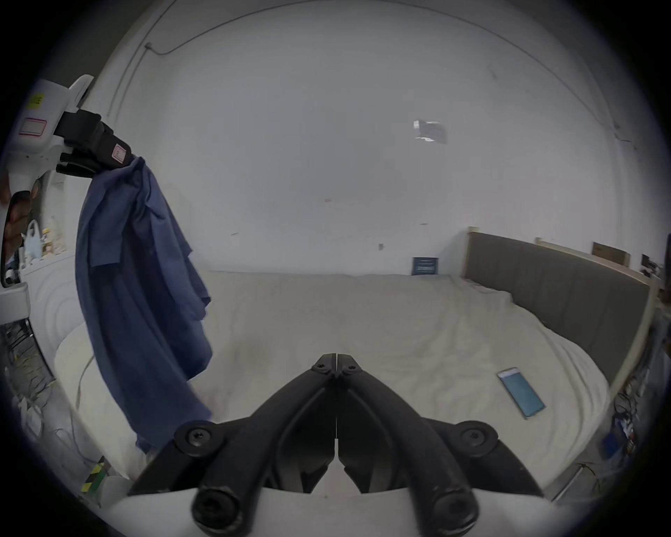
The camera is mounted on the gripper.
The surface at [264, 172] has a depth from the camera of 1139 mm.
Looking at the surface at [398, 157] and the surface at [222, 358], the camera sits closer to the surface at [222, 358].
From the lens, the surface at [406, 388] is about 370 mm away.
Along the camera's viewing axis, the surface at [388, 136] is 1040 mm out.
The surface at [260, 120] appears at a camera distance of 1045 mm.
